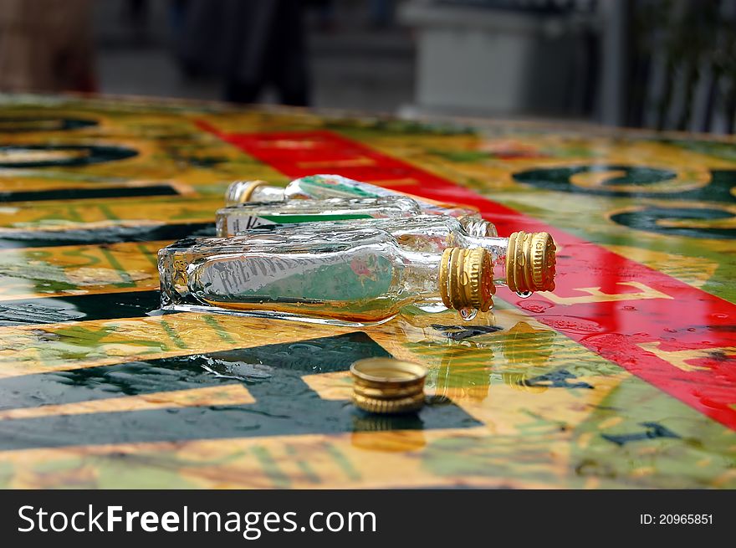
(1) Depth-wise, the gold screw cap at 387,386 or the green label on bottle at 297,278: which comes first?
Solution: The gold screw cap, by the look of it.
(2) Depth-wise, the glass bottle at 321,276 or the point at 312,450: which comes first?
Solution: The point at 312,450, by the look of it.
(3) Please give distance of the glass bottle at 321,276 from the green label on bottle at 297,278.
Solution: Best guess: 0.8 centimetres.
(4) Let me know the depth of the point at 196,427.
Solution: The depth is 44.2 centimetres.
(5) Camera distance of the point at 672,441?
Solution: Its depth is about 43.9 centimetres.
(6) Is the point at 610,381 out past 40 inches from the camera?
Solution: nope
